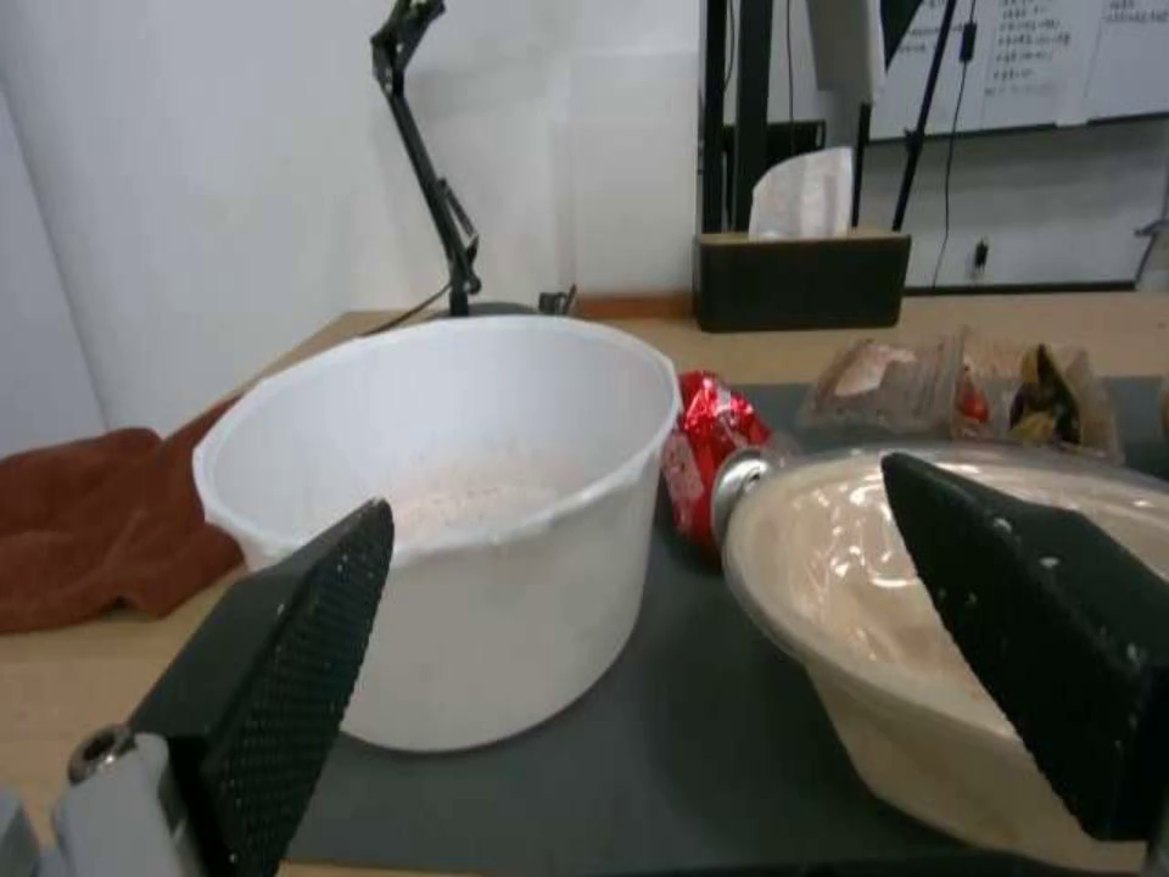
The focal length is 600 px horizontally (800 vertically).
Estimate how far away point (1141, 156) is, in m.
2.520
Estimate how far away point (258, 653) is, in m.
0.077
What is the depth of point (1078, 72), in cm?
222.6
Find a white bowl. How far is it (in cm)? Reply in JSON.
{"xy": [443, 510], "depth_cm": 38.0}
